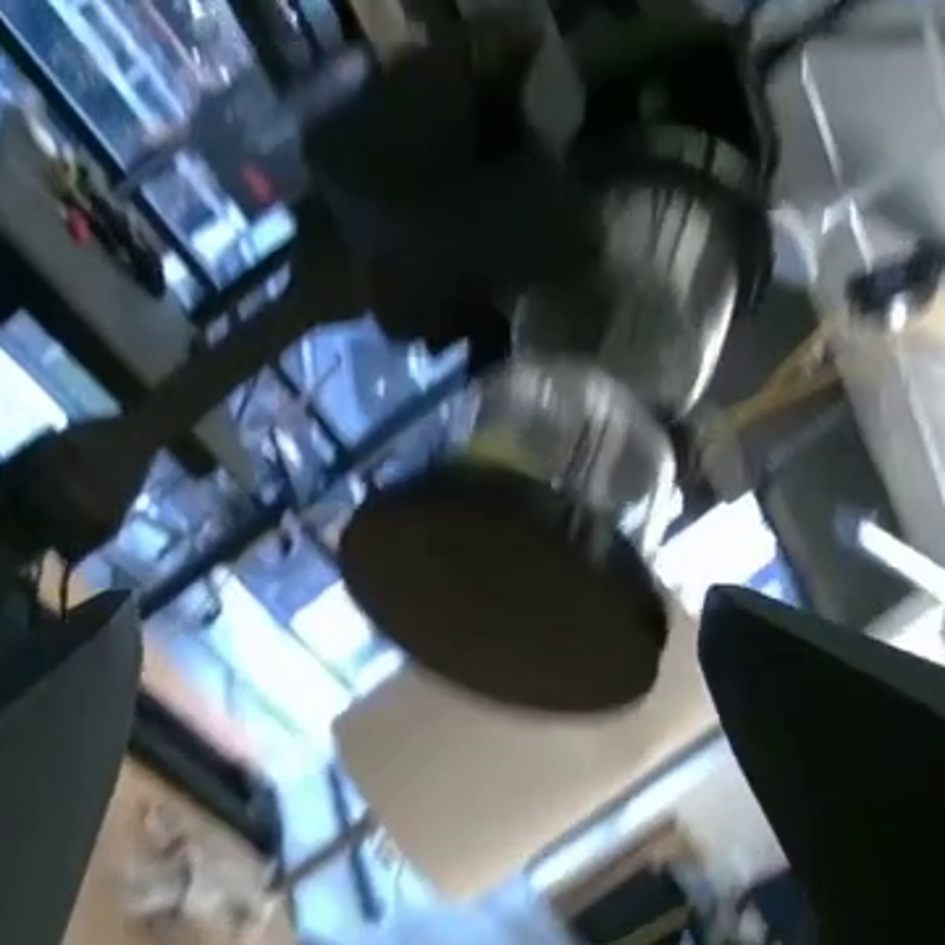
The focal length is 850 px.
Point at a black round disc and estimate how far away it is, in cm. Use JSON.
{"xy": [531, 620], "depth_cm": 10.7}
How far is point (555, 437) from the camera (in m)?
0.11
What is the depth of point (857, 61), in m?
2.32
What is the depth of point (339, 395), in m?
3.43
